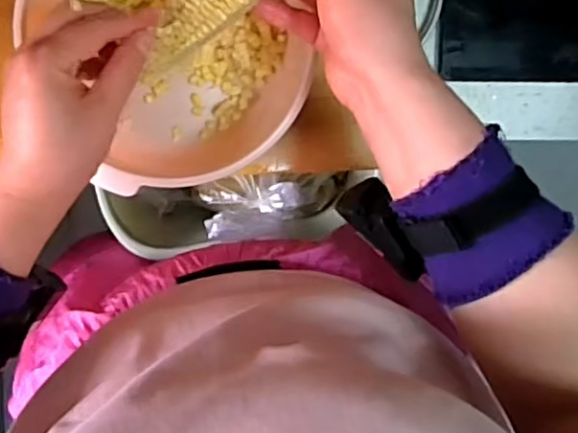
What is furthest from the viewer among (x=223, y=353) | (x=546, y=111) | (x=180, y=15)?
(x=546, y=111)

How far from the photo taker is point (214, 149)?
1.687 ft

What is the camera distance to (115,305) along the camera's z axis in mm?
473

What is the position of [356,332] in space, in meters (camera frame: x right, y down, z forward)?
(0.040, 0.071, 0.394)

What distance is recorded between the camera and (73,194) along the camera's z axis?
1.143ft

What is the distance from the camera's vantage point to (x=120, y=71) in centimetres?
35.9

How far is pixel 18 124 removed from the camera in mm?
334

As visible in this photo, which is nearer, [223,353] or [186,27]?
[223,353]

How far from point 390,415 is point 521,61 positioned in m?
0.625

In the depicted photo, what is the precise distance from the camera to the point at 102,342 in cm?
40.6

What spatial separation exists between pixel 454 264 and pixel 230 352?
13.7cm

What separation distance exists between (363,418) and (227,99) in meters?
0.323

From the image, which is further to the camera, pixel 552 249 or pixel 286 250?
pixel 286 250

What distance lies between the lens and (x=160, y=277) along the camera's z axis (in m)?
0.484

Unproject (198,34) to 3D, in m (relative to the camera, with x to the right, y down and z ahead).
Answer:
(-0.056, -0.113, 0.384)

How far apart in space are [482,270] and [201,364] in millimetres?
163

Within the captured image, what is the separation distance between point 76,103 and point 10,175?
5.5 cm

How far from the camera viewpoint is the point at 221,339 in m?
0.342

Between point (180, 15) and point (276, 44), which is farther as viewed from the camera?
point (276, 44)

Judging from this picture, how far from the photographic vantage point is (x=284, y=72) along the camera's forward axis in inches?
20.05

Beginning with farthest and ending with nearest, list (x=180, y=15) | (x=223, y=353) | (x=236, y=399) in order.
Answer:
(x=180, y=15) > (x=223, y=353) > (x=236, y=399)

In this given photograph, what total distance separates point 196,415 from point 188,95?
0.302 meters

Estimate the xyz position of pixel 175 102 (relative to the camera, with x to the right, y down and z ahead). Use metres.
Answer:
(-0.092, -0.092, 0.504)
